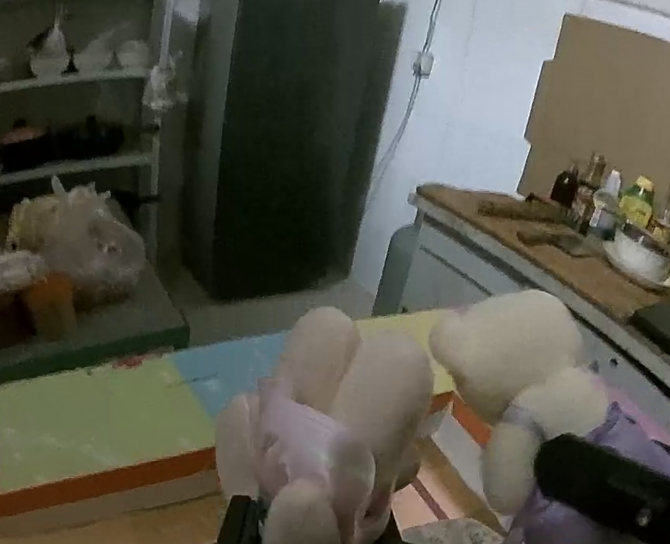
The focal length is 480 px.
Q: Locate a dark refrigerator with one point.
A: x=294, y=110
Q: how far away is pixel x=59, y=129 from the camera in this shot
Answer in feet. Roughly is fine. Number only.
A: 5
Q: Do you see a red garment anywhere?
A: no
